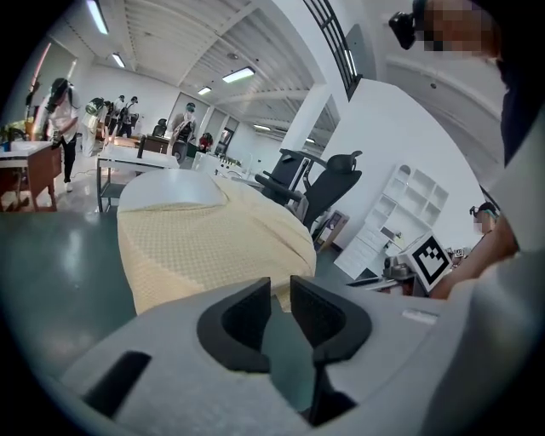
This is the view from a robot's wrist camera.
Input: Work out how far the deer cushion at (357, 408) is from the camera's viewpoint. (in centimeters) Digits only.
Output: Can't see any deer cushion
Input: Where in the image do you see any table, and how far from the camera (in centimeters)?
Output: (166, 190), 22.9 cm
